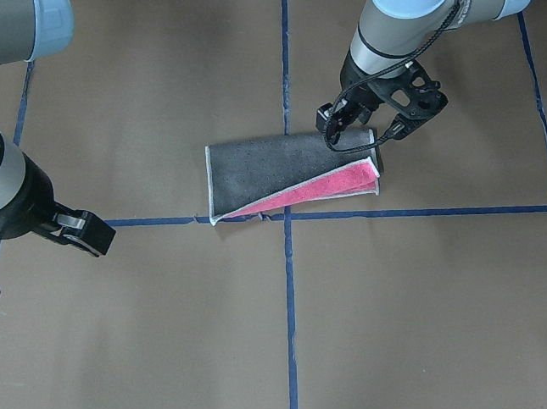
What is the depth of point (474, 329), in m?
0.78
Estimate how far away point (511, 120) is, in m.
0.92
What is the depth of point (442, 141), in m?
0.89
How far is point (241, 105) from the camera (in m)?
0.90
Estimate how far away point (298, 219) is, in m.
0.83
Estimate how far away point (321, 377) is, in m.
0.75
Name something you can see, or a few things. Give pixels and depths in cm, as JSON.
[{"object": "pink towel", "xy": [249, 176], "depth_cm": 85.0}]
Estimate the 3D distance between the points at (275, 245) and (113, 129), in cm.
30.5
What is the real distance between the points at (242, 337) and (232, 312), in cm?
3.4
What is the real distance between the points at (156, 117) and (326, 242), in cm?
32.2
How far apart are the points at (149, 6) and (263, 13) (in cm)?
19.0
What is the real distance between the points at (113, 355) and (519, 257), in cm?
55.9
